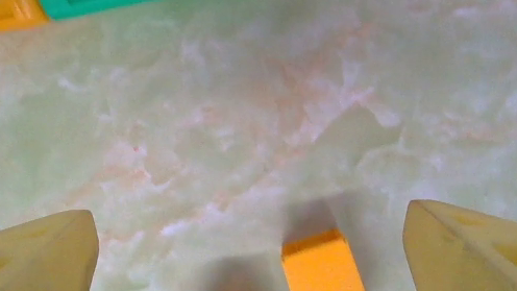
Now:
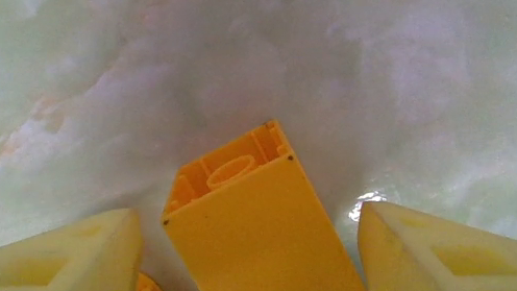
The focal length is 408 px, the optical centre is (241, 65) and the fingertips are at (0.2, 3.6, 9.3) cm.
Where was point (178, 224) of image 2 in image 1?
[288, 263]
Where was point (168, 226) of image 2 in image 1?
[284, 262]
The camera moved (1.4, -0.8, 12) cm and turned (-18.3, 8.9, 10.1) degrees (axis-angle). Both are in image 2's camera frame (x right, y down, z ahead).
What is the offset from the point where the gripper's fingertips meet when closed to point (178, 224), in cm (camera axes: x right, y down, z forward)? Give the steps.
In image 1: (288, 263)
Lens distortion: small
With the camera's turn undone = (288, 263) rotated by (18.3, -8.9, -10.1) degrees = (243, 114)
Parallax in y = 114 - 224 = -110 px
Pixels from centre = 114 - 65 = 49 px
Depth = (focal length × move down - pixels from centre × move ahead) / parallax = (408 × (-0.8) - 49 × 12) / (-110) = (-326.4 - 588) / (-110) = -914.4 / (-110) = 8.3 cm
Right of the camera = (x - centre x) × depth / focal length = (178 - 241) × 8.3 / 408 = -1.3 cm
Down from the camera = (y - centre y) × depth / focal length = (224 - 65) × 8.3 / 408 = 3.2 cm
From the fingertips = (right, down, depth) - fingertips = (-1.3, 3.2, 8.3) - (0.2, 3.6, 9.3) = (-1.5, -0.4, -1.0) cm
Between the fingers? yes
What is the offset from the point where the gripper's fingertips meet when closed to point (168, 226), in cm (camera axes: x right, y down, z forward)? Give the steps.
In image 1: (284, 262)
Lens distortion: small
With the camera's turn undone = (284, 262) rotated by (18.3, -8.9, -10.1) degrees = (239, 114)
Parallax in y = 114 - 226 = -112 px
Pixels from centre = 114 - 65 = 49 px
Depth = (focal length × move down - pixels from centre × move ahead) / parallax = (408 × (-0.8) - 49 × 12) / (-112) = (-326.4 - 588) / (-112) = -914.4 / (-112) = 8.2 cm
Right of the camera = (x - centre x) × depth / focal length = (168 - 241) × 8.2 / 408 = -1.5 cm
Down from the camera = (y - centre y) × depth / focal length = (226 - 65) × 8.2 / 408 = 3.2 cm
From the fingertips = (right, down, depth) - fingertips = (-1.5, 3.2, 8.2) - (0.2, 3.6, 9.3) = (-1.7, -0.4, -1.1) cm
Between the fingers? yes
